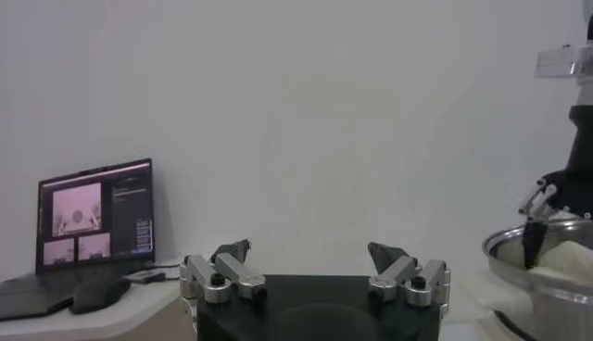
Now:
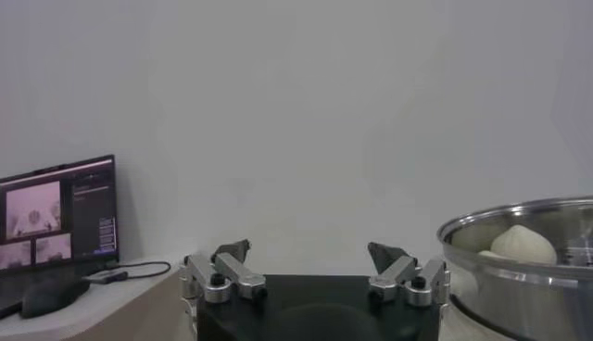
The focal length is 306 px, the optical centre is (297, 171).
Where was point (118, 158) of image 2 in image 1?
[155, 162]
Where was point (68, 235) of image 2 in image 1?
[107, 235]
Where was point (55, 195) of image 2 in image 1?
[96, 196]
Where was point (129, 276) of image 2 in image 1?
[167, 277]
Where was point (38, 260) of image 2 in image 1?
[80, 258]
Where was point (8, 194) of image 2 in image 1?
[55, 194]
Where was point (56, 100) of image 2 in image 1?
[98, 105]
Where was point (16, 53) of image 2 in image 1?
[65, 62]
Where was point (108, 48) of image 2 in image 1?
[148, 56]
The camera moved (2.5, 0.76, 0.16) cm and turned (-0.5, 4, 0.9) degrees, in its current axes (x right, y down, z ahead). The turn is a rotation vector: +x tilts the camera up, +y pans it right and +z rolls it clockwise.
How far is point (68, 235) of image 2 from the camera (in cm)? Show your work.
In image 1: (107, 235)
Lens distortion: small
With the camera's turn undone = (107, 235) rotated by (0.5, -4, -0.9) degrees = (77, 238)
Disparity in x = 77 - 68 = 9 px, too small to triangulate
Depth ≈ 72.5 cm
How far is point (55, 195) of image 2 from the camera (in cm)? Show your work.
In image 1: (96, 196)
Lens distortion: small
With the camera's turn undone = (96, 196) rotated by (0.5, -4, -0.9) degrees = (64, 198)
Disparity in x = 64 - 55 = 9 px, too small to triangulate
Depth ≈ 74.7 cm
